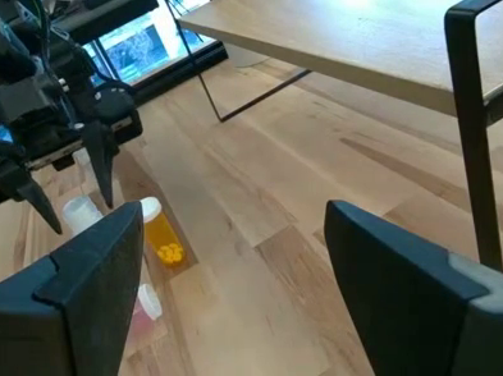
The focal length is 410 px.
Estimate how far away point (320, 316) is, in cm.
26.5
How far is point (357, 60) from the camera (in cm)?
20.3
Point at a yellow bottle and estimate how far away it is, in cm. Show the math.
Position in the image: (160, 235)
Endpoints: (142, 199), (176, 264)
Size in the image = √((176 − 142)² + (264 − 199)²) = 73 px
Actual size ≈ 6.4 cm
Depth = focal length × actual size / size in the image = 410 × 6.4 / 73 = 35.9 cm
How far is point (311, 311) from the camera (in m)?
0.270
